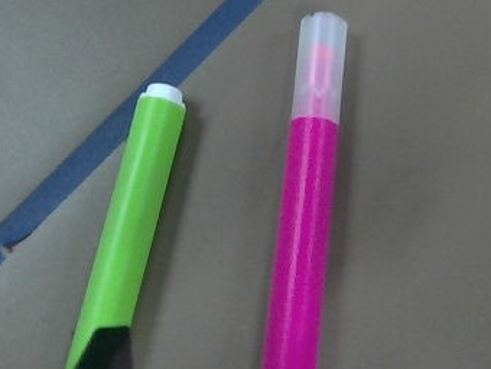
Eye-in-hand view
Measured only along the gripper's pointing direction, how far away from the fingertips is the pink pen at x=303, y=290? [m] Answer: The pink pen at x=303, y=290: 0.036 meters.
